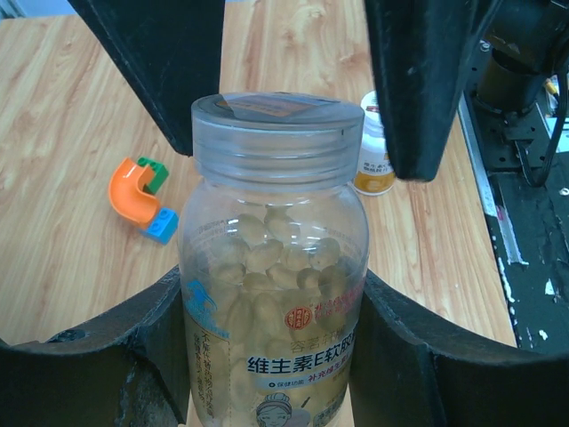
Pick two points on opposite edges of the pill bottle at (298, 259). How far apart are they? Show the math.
True span ≈ 4.6 cm
Edges: (180, 259), (366, 259)
Span in the image = 366 − 180 = 186 px
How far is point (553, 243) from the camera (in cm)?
35.7
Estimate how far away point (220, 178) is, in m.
0.08
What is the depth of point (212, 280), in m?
0.09
